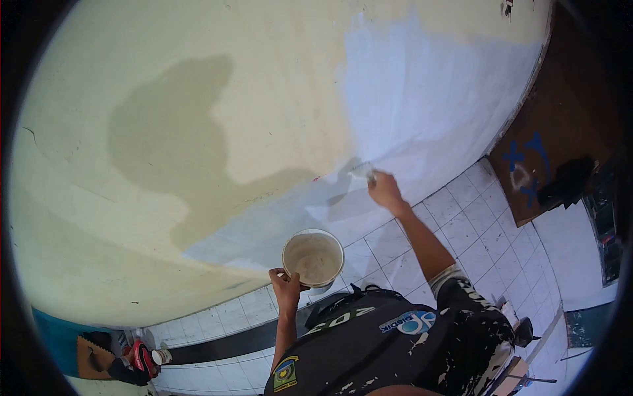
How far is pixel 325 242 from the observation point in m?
0.763

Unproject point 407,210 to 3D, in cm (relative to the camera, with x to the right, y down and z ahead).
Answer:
(21.1, 3.1, 46.2)

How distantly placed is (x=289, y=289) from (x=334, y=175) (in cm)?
35.9

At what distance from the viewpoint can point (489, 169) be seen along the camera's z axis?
5.209ft

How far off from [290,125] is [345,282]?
52.74 inches

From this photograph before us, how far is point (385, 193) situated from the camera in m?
0.483

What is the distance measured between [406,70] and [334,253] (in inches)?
25.93

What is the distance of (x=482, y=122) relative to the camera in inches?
33.37

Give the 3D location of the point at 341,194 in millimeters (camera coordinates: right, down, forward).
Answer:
(79, -10, 767)

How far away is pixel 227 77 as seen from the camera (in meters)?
0.245

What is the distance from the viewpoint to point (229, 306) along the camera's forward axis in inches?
61.93

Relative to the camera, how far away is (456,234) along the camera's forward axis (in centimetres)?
140.8

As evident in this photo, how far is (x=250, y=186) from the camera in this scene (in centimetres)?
48.6

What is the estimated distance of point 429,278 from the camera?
399 mm

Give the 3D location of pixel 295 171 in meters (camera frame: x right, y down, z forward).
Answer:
(-0.067, -0.068, 0.529)

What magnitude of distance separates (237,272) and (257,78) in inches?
41.17
